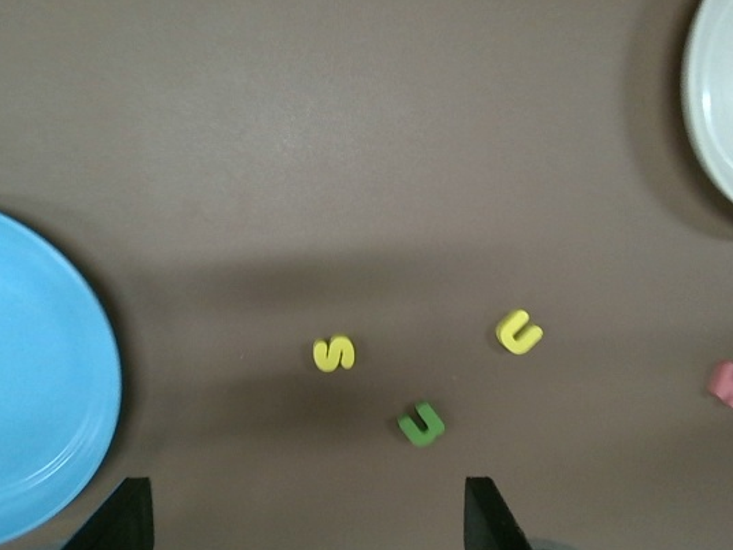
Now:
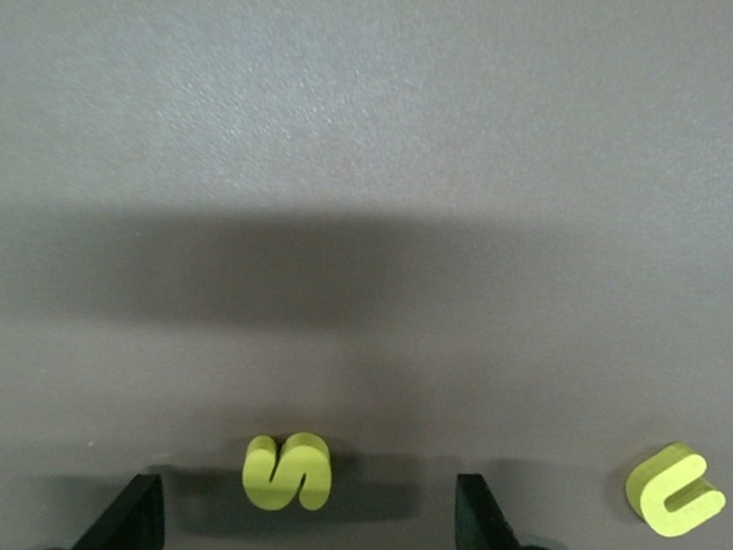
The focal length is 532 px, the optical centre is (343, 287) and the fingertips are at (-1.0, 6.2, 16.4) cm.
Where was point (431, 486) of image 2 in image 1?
[403, 350]
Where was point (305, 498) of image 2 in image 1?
[344, 363]
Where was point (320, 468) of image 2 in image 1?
[348, 347]
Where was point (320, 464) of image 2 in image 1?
[348, 345]
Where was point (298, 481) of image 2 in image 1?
[339, 355]
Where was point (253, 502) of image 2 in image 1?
[320, 369]
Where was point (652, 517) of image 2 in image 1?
[509, 345]
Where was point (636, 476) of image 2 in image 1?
[498, 327]
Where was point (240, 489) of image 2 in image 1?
[313, 367]
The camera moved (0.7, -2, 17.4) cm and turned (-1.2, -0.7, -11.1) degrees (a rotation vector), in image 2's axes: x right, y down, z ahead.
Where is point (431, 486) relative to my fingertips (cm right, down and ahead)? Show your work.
Same point in image 1: (403, 350)
Lens distortion: small
Corrected for the turn = (403, 350) rotated by (1.2, 0.7, 11.1) degrees = (397, 350)
Shift in y = 350 − 486 = -136 px
Pixels from centre = 350 − 287 = 63 px
Depth = (focal length × move down − pixels from centre × move ahead) / shift = (532 × (-2) − 63 × 17.4) / (-136) = (-1064 − 1096.2) / (-136) = -2160.2 / (-136) = 15.9 cm
Right of the camera = (x − centre x) × depth / focal length = (431 − 343) × 15.9 / 532 = 2.6 cm
Down from the camera = (y − centre y) × depth / focal length = (486 − 287) × 15.9 / 532 = 5.9 cm
From the fingertips = (right, down, depth) − fingertips = (2.6, 5.9, 15.9) − (-1.0, 6.2, 16.4) = (3.6, -0.3, -0.5) cm
Between the fingers? maybe
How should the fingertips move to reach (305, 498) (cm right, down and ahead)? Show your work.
Same point in image 1: (344, 363)
Lens distortion: small
Corrected for the turn = (344, 363) rotated by (1.2, 0.7, 11.1) degrees = (337, 351)
Shift in y = 351 − 498 = -147 px
Pixels from centre = 351 − 287 = 64 px
Depth = (focal length × move down − pixels from centre × move ahead) / shift = (532 × (-2) − 64 × 17.4) / (-147) = (-1064 − 1113.6) / (-147) = -2177.6 / (-147) = 14.8 cm
Right of the camera = (x − centre x) × depth / focal length = (305 − 343) × 14.8 / 532 = -1.1 cm
Down from the camera = (y − centre y) × depth / focal length = (498 − 287) × 14.8 / 532 = 5.9 cm
From the fingertips = (right, down, depth) − fingertips = (-1.1, 5.9, 14.8) − (-1.0, 6.2, 16.4) = (-0.1, -0.3, -1.6) cm
Between the fingers? yes
